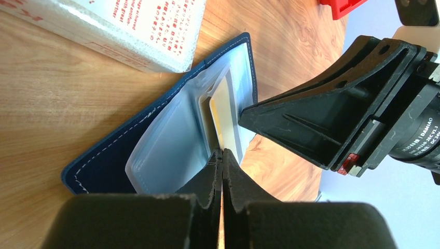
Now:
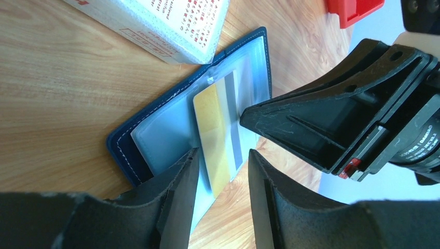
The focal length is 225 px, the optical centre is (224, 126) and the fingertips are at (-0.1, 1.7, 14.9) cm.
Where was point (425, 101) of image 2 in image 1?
[417, 92]
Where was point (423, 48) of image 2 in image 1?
[409, 40]
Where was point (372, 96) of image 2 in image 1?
[363, 90]
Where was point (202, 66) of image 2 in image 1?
[184, 74]
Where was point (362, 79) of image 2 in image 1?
[353, 75]
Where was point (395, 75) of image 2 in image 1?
[383, 68]
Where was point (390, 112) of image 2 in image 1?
[384, 105]
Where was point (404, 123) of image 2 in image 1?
[398, 116]
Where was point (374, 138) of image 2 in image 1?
[370, 132]
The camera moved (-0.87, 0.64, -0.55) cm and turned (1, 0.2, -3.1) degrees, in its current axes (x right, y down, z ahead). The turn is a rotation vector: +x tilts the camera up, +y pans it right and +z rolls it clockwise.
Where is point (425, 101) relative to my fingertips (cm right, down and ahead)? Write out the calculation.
Same point in image 1: (417, 92)
Lens distortion: too large to triangulate
Depth by eye ≈ 13.8 cm
Right of the camera ≈ 12.5 cm
Down from the camera ≈ -1.6 cm
From the fingertips = (right, down, depth) − fingertips = (12.5, -1.6, 13.8) − (-0.1, 1.7, 14.9) = (12.6, -3.3, -1.1) cm
Between the fingers? no
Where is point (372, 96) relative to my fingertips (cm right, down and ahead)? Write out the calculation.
Same point in image 1: (363, 90)
Lens distortion: small
Without the rotation = (363, 90) rotated by (-1, -0.2, 3.1) degrees = (363, 102)
Parallax in x = 363 − 372 = -9 px, too small to triangulate
Depth by eye ≈ 14.9 cm
Right of the camera ≈ 9.9 cm
Down from the camera ≈ -2.1 cm
From the fingertips = (right, down, depth) − fingertips = (9.9, -2.1, 14.9) − (-0.1, 1.7, 14.9) = (10.0, -3.8, 0.0) cm
Between the fingers? no
